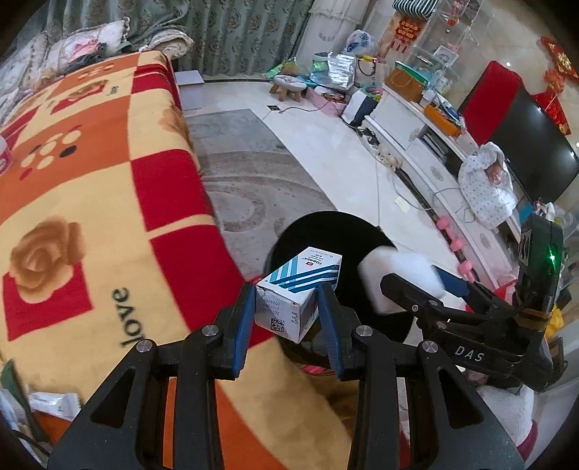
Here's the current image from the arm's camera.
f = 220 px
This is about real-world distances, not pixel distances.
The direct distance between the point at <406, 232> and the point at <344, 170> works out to 50 centimeters.
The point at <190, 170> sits 26 centimeters from the camera.
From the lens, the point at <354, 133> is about 155 centimeters away.
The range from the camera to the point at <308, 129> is 136 centimeters.
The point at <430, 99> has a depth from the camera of 104 centimeters.
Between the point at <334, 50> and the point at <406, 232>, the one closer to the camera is the point at <406, 232>.
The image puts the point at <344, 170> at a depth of 121 centimeters.
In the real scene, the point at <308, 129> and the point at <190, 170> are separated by 129 centimeters, point to point.
